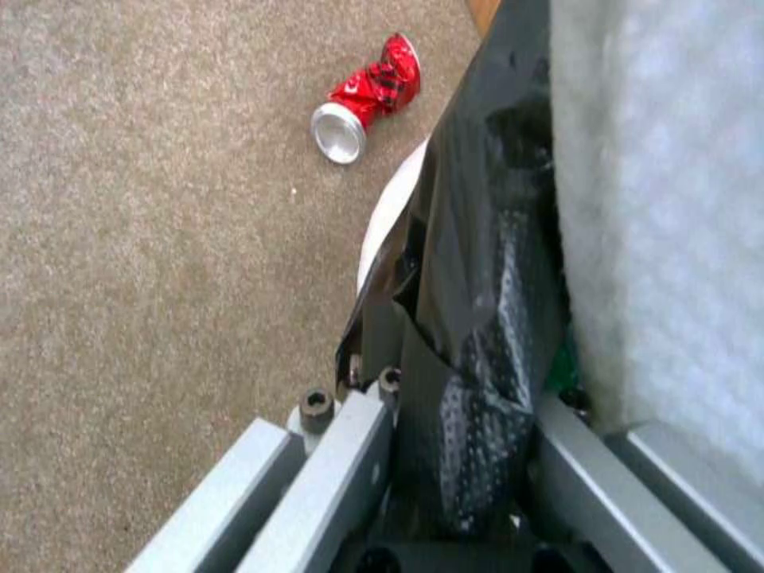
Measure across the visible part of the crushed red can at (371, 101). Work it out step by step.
True size ≈ 5.3 cm
Edge pixels: (347, 79), (386, 116)
Apparent size = √((386 − 347)² + (116 − 79)²) = 54 px
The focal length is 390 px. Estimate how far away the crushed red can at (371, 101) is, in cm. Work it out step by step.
Distance from the camera = focal length × true size / apparent size = 390 × 5.3 / 54 = 38.3 cm
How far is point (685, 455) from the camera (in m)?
0.074
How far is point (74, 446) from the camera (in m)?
0.287
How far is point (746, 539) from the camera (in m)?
0.061
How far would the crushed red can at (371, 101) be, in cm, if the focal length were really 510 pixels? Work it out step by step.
Distance from the camera = focal length × true size / apparent size = 510 × 5.3 / 54 = 50.1 cm
